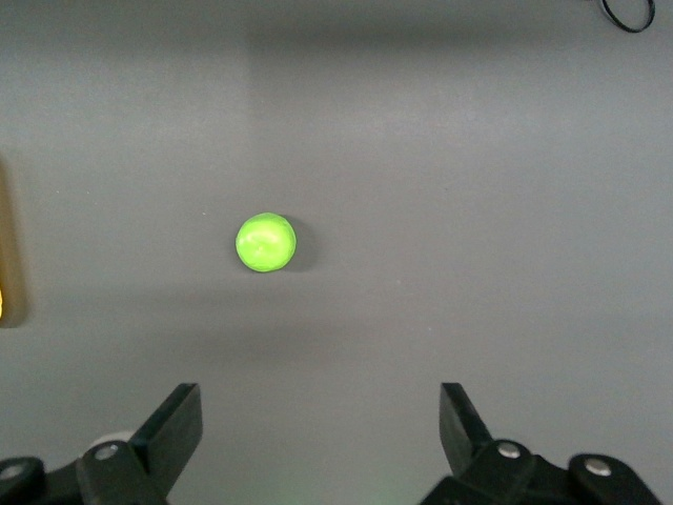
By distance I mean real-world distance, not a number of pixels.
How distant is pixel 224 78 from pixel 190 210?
0.608ft

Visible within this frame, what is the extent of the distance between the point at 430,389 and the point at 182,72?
22.67 inches

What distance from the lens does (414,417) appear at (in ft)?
2.074

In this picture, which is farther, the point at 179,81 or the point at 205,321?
the point at 205,321

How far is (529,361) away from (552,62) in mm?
422

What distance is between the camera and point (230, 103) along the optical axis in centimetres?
54.4

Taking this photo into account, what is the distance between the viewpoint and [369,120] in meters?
0.546

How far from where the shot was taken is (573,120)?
0.542m

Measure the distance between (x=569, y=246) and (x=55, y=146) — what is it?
735 mm

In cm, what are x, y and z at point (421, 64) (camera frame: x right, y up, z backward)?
(10.8, 24.9, -53.2)

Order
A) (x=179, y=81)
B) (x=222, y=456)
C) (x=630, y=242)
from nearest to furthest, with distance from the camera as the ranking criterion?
(x=179, y=81) < (x=630, y=242) < (x=222, y=456)

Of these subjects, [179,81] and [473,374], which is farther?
[473,374]

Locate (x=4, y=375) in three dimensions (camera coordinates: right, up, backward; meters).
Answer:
(-0.520, -0.188, -0.627)

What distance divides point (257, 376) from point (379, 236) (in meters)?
0.283

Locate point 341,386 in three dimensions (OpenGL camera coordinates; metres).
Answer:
(0.003, -0.203, -0.624)

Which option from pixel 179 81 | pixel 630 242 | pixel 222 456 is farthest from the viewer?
pixel 222 456

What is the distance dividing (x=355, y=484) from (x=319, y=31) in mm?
679

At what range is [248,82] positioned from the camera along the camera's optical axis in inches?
21.19

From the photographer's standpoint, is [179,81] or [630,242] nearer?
[179,81]

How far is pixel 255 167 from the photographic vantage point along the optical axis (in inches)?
22.07

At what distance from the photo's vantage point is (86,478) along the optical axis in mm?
98

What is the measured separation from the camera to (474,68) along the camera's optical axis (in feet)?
1.744

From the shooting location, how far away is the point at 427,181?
0.561m
